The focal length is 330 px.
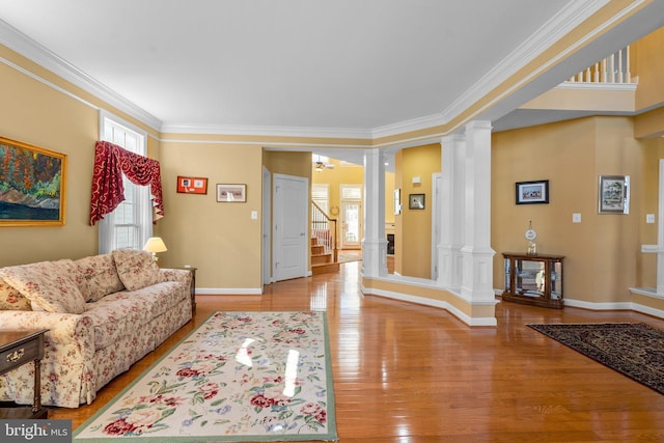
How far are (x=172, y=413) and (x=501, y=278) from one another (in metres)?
5.12

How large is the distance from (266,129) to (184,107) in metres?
1.31

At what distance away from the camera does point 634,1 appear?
6.43 feet

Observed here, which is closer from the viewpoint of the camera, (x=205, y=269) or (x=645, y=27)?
(x=645, y=27)

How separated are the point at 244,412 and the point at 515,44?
3583mm

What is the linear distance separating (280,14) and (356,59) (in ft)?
3.01

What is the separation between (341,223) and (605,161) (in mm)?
9415

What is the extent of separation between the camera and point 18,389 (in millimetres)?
2221

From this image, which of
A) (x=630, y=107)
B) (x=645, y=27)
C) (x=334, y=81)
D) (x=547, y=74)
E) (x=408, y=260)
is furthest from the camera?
(x=408, y=260)

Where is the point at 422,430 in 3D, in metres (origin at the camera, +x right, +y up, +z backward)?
(0.56, -1.28, -2.04)

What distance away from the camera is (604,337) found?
360 cm

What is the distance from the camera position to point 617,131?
15.5ft

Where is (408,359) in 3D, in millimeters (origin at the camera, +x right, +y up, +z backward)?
(695, -1258, -3043)

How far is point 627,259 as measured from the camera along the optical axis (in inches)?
187

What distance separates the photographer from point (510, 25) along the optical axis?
2.60 metres

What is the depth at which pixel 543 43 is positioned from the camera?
272 centimetres

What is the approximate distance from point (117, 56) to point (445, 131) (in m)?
4.06

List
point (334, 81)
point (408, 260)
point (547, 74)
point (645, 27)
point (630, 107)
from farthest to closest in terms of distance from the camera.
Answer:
1. point (408, 260)
2. point (630, 107)
3. point (334, 81)
4. point (547, 74)
5. point (645, 27)

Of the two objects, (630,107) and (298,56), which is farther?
(630,107)

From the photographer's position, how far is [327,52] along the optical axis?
3025 millimetres

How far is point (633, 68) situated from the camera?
4.59 meters

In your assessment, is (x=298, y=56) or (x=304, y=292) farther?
(x=304, y=292)

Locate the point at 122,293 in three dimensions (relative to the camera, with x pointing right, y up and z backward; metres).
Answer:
(-2.11, -0.72, -3.37)
